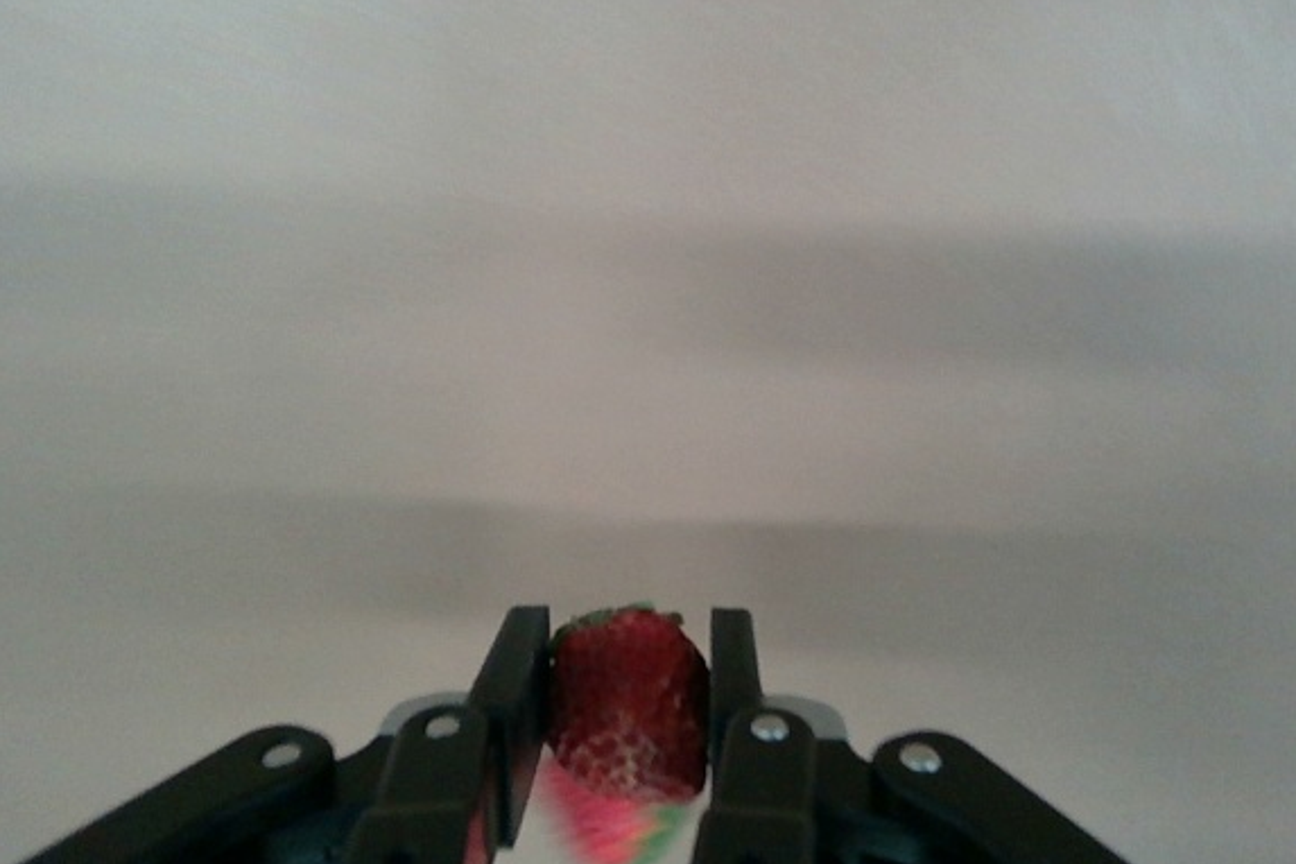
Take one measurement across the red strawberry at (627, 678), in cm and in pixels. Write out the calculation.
Physical span ≈ 3.0 cm
Endpoints: (627, 607), (627, 797)
Span in the image = 797 − 607 = 190 px
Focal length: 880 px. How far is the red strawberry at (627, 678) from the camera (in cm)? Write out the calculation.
Distance = focal length × physical span ÷ span in the image = 880 × 3.0 ÷ 190 = 13.9 cm
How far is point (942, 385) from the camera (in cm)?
22.0
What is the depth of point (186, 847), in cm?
9.4
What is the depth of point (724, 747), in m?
0.114
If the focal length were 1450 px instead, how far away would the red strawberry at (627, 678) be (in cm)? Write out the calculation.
Distance = focal length × physical span ÷ span in the image = 1450 × 3.0 ÷ 190 = 22.9 cm
